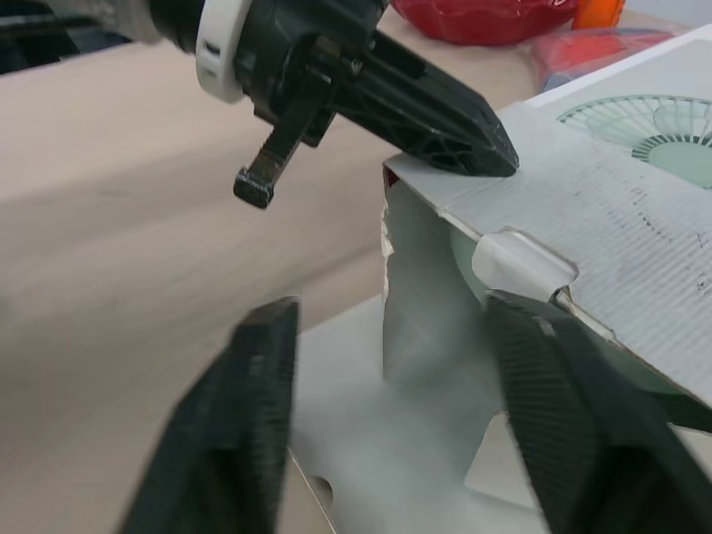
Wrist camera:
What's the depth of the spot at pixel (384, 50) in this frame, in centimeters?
That's 14.7 cm.

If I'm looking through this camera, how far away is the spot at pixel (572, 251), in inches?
It's 5.4 in away.

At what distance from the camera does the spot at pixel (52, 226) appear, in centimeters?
Looks like 28.0 cm.

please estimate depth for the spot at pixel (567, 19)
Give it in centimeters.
Close to 44.9 cm.

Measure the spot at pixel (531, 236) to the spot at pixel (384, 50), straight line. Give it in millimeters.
Approximately 79 mm.

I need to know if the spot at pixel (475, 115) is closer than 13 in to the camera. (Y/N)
Y.

